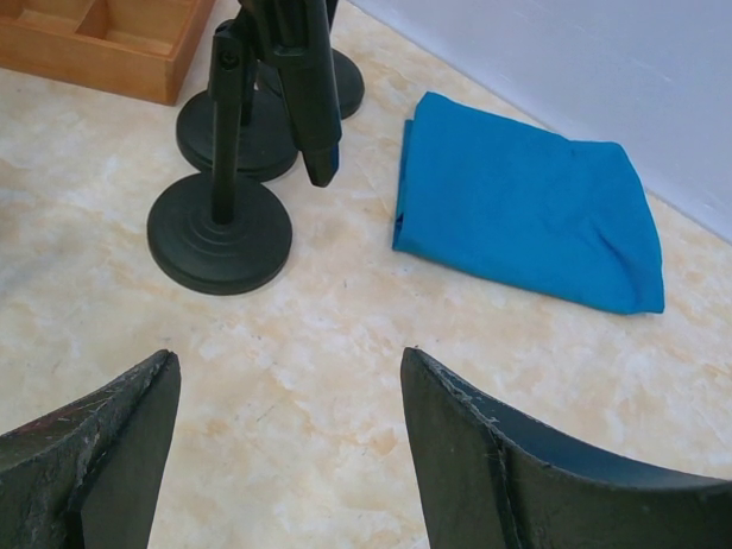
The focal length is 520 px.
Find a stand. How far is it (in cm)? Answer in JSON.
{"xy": [218, 222], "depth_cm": 38.9}
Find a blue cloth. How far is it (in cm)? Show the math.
Location: (523, 210)
Edges: (400, 170), (658, 241)
Size in pixels = sqrt((658 - 400)^2 + (241 - 170)^2) = 268 px
Physical size ≈ 23.9 cm
Distance from the camera = focal length * physical size / size in pixels = 520 * 23.9 / 268 = 46.4 cm
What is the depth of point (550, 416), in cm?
38.2
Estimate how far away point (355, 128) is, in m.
0.511
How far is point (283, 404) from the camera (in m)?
0.347
